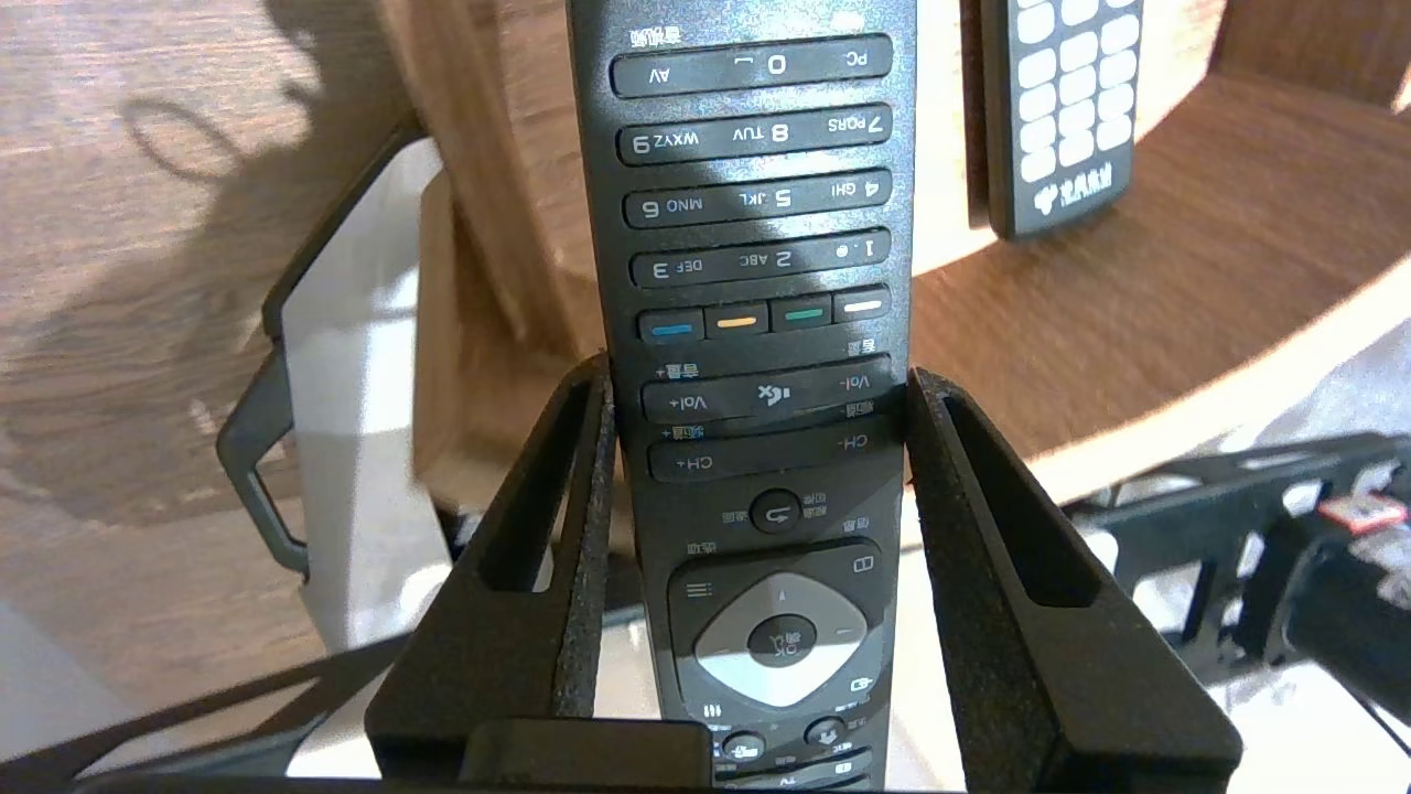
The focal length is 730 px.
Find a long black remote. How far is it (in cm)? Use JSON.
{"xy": [762, 220], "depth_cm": 9.7}
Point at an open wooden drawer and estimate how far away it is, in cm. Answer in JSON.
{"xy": [1213, 255], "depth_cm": 23.3}
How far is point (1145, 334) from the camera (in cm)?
22.7
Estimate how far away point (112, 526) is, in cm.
76.4
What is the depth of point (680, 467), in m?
0.106
